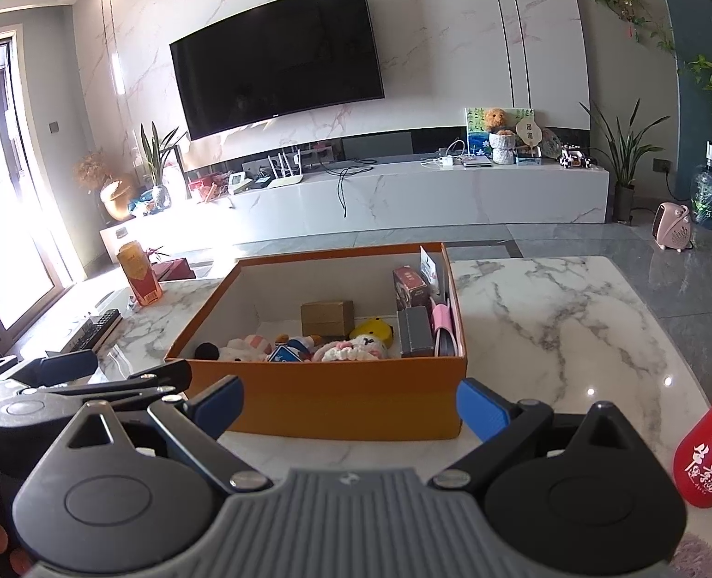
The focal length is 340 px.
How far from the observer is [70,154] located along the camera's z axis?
187.7 cm

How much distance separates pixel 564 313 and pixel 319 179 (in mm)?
1576

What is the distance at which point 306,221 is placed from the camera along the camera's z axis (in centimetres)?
190.4

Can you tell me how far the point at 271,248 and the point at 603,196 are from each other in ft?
6.25

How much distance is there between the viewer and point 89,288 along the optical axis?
1.99 meters

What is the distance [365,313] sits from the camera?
514mm

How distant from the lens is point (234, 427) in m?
0.36

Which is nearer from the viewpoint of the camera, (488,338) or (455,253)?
(488,338)

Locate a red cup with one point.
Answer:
[702, 458]

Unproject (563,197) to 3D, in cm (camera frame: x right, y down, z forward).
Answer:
(110.6, -49.5, 156.8)

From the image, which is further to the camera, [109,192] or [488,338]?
[109,192]

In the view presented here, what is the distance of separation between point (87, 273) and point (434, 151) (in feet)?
9.01

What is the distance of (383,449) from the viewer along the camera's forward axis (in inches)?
12.87

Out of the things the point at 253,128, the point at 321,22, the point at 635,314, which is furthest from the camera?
the point at 253,128

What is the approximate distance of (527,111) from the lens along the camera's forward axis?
1.57 m

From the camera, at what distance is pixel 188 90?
5.525ft

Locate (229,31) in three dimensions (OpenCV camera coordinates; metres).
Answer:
(-0.710, -1.472, 1.465)

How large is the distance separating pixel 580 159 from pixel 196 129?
2.25 metres
